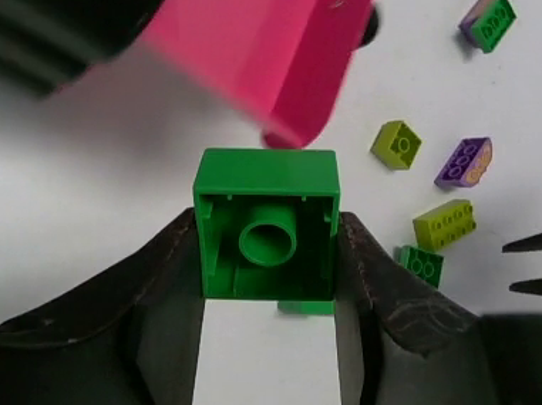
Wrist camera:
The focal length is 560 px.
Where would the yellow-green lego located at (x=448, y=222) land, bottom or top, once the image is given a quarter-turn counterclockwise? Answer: Top
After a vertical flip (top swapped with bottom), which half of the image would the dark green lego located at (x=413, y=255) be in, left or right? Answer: Right
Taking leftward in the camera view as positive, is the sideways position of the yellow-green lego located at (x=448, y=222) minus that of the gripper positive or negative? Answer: Negative
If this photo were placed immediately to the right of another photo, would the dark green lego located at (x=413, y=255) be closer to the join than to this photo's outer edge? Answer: No
